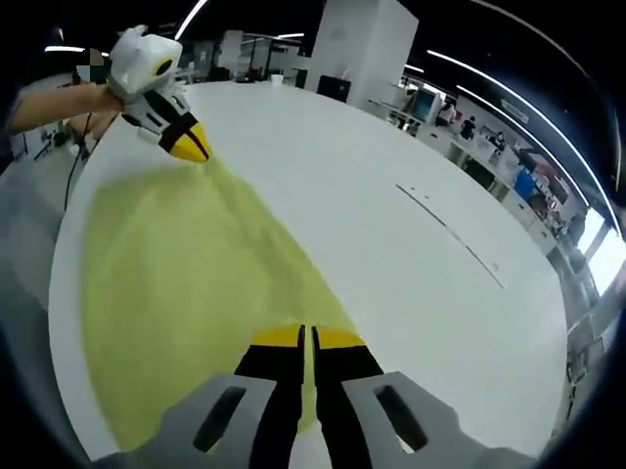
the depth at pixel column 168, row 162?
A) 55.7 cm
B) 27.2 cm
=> B
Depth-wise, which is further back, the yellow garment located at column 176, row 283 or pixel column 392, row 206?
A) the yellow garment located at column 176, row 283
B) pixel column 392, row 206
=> B
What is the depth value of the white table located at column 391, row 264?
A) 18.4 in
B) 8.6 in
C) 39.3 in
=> B
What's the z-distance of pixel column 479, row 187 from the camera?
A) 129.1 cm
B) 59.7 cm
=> B
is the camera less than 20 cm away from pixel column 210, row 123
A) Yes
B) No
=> B
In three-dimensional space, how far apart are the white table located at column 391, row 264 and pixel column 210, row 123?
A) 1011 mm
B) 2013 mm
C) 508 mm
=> C
